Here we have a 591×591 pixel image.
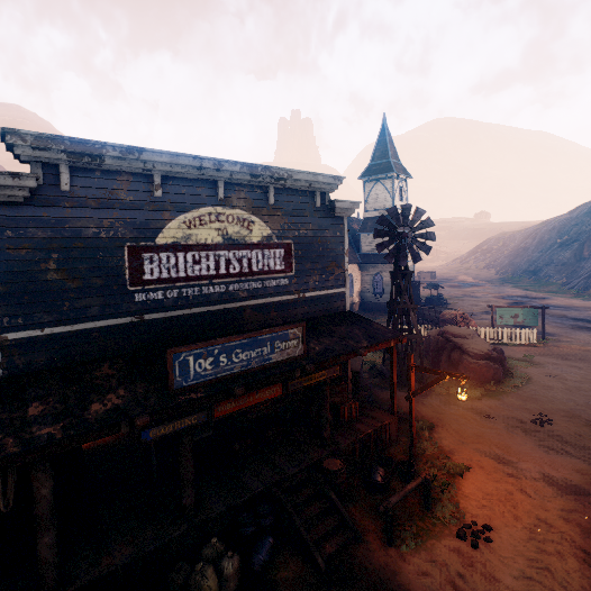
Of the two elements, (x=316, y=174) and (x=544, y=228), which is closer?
(x=316, y=174)

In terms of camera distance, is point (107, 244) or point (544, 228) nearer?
point (107, 244)

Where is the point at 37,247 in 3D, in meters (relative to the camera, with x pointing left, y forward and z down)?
(5.17, 7.00, -0.97)

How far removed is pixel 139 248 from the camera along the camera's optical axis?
828 centimetres

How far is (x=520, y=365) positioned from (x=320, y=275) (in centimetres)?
1384

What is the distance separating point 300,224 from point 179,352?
6.05m

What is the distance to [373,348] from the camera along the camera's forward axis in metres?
10.9

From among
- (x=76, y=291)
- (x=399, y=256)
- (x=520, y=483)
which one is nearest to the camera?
(x=76, y=291)

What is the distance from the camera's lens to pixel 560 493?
32.6 feet

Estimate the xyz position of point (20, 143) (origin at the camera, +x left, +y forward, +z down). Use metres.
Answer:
(5.16, 6.40, -2.87)

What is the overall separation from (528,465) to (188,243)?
38.0 ft

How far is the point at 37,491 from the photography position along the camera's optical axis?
19.3ft

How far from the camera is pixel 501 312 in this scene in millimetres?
24846

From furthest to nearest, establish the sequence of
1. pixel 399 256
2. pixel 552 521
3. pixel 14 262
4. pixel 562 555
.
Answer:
pixel 399 256 > pixel 552 521 > pixel 562 555 > pixel 14 262

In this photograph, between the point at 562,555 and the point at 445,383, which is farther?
the point at 445,383

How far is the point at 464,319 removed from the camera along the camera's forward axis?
23.7 metres

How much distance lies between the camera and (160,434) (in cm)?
699

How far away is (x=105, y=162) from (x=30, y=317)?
11.6ft

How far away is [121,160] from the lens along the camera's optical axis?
7.65 metres

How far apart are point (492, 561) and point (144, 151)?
11479mm

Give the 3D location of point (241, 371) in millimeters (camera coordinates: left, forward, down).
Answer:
(1206, 8009, 1643)

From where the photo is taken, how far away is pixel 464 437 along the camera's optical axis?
1271 cm

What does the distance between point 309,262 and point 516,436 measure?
912 centimetres
